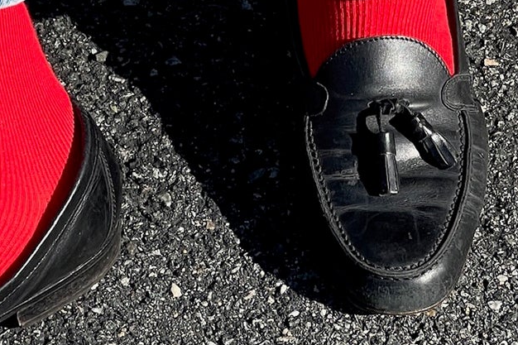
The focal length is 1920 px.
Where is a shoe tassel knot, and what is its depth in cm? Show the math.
Position in the image: (410, 129)
Edges: (367, 107), (450, 169)
Apparent size = √((450 - 367)² + (169 - 107)²) = 104 px
Physical size ≈ 5.1 cm
Distance from the camera = focal length × physical size / apparent size = 1920 × 5.1 / 104 = 94.2 cm
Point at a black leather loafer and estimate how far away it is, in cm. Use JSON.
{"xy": [388, 146], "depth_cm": 93.3}
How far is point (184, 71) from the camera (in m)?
1.02
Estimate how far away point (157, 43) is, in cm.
102.3
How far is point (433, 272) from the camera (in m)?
0.93
